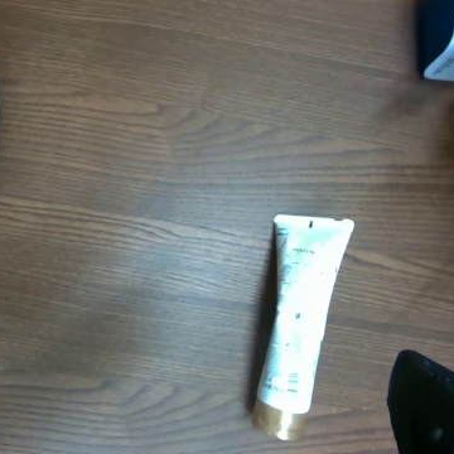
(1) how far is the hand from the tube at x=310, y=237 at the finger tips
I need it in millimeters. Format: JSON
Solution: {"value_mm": 335}
